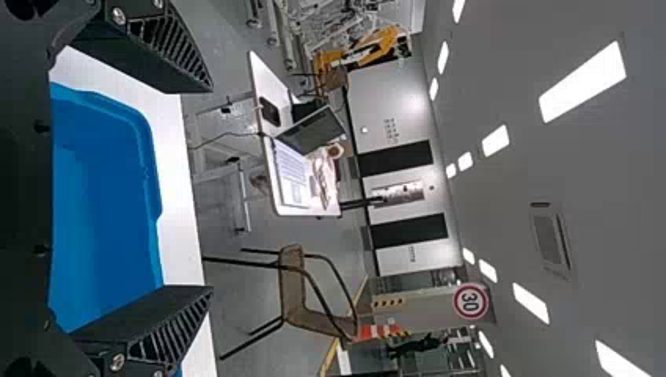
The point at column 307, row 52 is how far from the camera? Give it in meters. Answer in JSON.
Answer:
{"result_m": 5.562}
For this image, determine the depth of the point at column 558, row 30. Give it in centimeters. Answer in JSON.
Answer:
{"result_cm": 299.1}
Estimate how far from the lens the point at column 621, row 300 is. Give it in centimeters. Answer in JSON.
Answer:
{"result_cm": 279.8}
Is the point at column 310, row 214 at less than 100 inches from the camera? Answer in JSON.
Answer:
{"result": true}
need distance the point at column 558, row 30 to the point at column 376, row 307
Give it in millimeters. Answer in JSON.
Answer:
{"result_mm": 6529}
